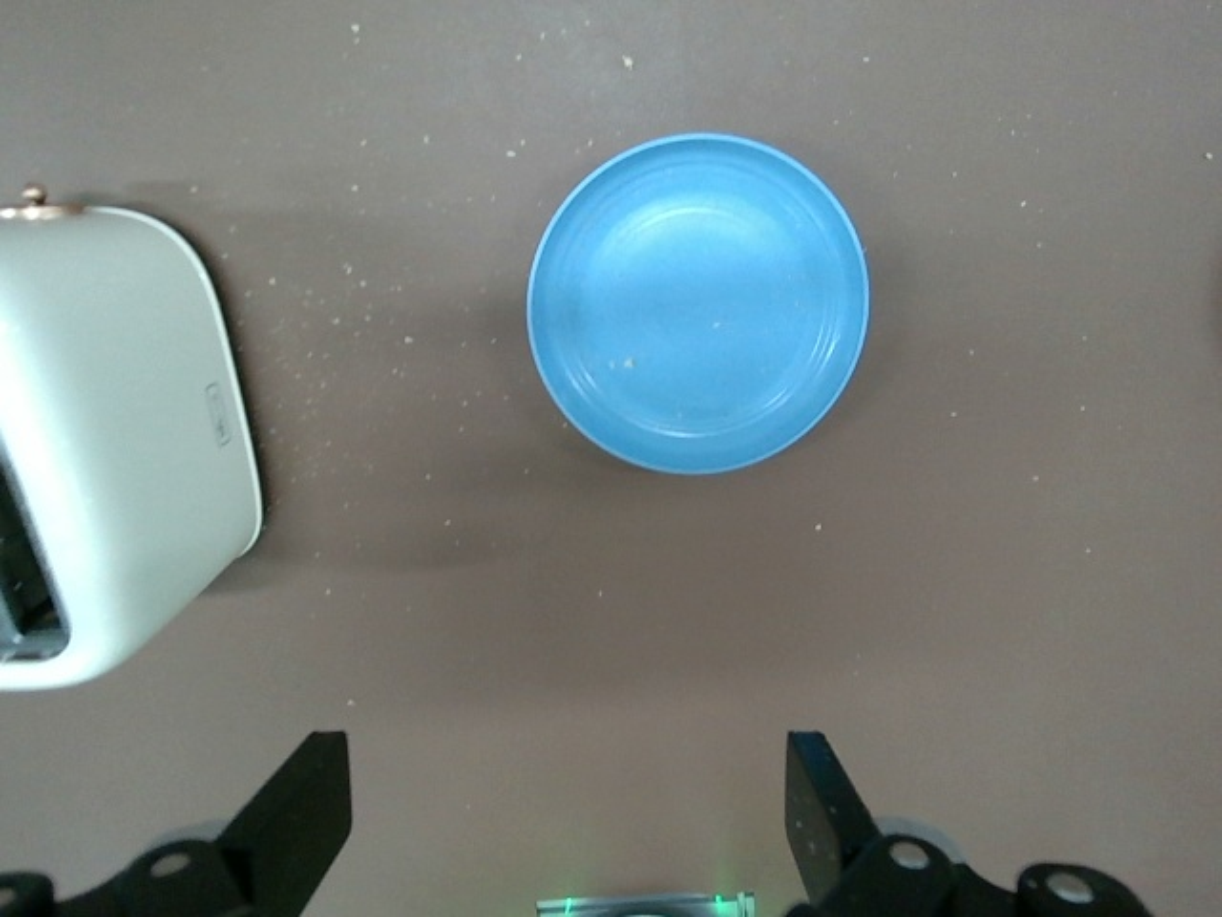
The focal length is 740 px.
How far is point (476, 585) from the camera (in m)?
0.534
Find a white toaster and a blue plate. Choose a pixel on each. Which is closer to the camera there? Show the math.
White toaster: pixel (128, 478), depth ≈ 36.3 cm
Blue plate: pixel (697, 297), depth ≈ 44.5 cm
Depths: 36.3 < 44.5
Closer to the camera: white toaster
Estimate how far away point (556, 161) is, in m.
0.424
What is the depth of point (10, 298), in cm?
31.0
